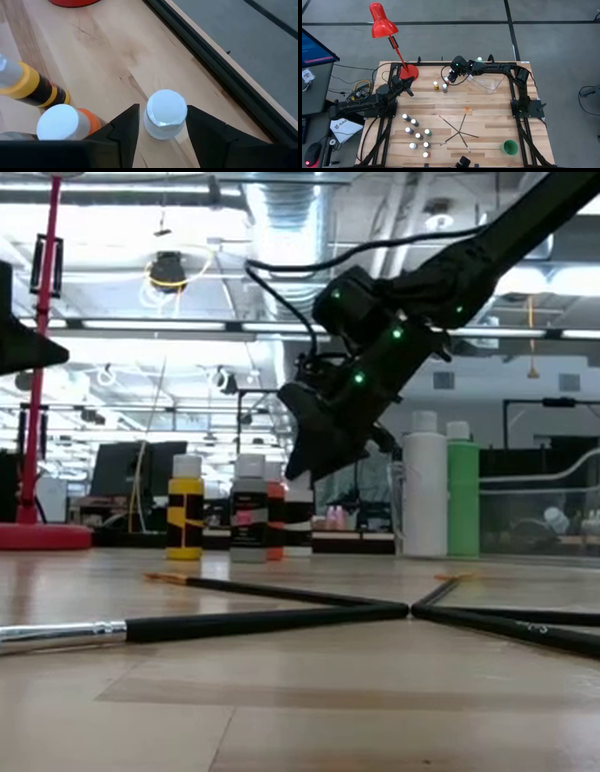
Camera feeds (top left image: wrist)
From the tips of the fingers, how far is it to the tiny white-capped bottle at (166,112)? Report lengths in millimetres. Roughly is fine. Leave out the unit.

11

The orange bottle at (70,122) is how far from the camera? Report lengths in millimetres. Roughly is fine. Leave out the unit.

97

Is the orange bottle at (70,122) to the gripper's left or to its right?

left

